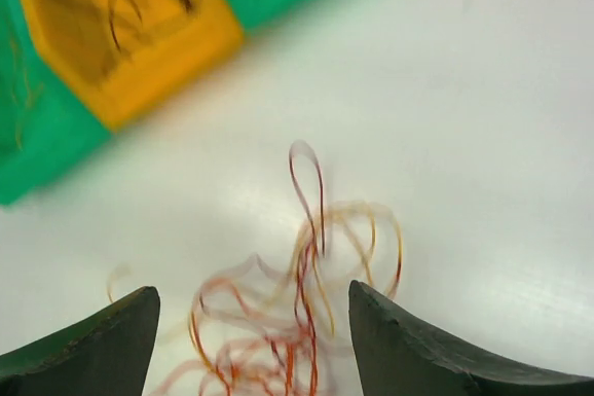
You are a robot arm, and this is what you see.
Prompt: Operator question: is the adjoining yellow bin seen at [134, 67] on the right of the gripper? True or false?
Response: False

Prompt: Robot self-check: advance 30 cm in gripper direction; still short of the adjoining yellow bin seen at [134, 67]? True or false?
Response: False

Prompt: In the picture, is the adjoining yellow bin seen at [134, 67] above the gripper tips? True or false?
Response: True

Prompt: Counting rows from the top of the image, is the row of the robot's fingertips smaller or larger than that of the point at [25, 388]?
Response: Smaller

